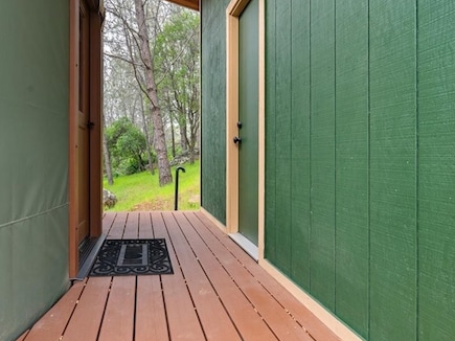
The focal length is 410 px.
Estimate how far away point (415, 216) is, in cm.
147.1
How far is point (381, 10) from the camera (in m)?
1.599
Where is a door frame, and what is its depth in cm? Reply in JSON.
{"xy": [93, 111], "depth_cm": 311.6}
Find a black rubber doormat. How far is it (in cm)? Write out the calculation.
Pixel: (132, 257)
Edge pixels: (93, 262), (168, 255)
Span in the image = √((168 - 93)² + (262 - 255)²) = 75 px
Physical span ≈ 50.6 cm
Depth = focal length × physical span / span in the image = 410 × 50.6 / 75 = 276.6 cm
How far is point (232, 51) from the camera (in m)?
3.368
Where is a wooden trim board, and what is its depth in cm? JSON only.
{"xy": [71, 118], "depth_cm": 231.5}
